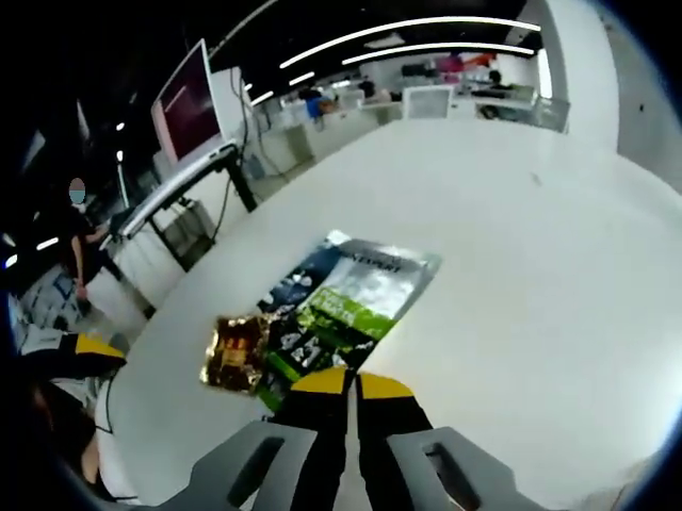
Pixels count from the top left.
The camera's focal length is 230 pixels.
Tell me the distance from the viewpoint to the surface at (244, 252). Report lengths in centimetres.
27.0 centimetres
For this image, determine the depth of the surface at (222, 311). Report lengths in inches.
7.8 inches
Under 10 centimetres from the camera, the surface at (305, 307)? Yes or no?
No
